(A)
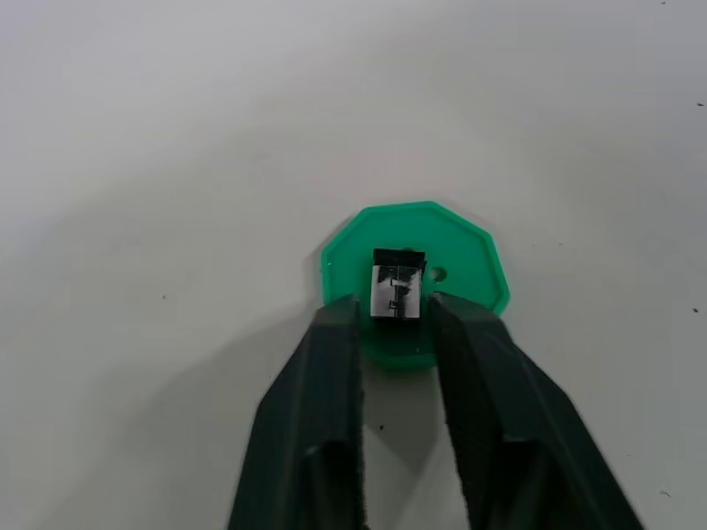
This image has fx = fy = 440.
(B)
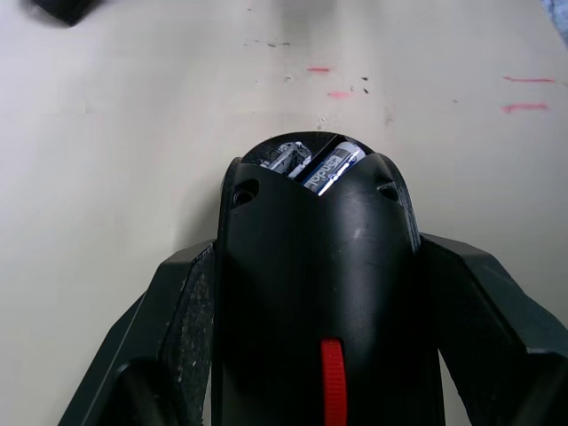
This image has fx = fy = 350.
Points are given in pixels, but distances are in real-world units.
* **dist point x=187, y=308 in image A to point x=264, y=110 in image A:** 8 cm
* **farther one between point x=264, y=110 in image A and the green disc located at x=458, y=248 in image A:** point x=264, y=110 in image A
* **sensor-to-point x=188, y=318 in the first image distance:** 11 cm
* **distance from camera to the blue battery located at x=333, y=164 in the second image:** 10 cm
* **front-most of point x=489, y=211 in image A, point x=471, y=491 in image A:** point x=471, y=491 in image A
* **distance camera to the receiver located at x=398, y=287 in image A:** 10 cm
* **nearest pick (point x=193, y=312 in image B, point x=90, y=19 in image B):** point x=193, y=312 in image B
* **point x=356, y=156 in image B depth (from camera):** 11 cm
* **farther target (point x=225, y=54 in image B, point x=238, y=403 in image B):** point x=225, y=54 in image B
